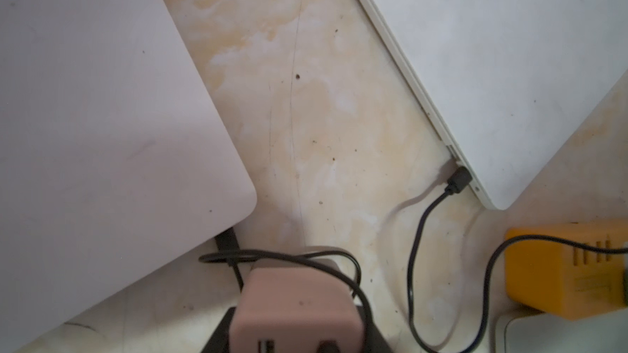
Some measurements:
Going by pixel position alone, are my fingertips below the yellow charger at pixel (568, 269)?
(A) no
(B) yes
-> (B)
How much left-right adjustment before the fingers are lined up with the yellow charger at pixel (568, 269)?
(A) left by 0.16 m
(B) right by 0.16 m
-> (B)
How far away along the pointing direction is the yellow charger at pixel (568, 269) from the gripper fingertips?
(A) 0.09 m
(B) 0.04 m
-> (B)
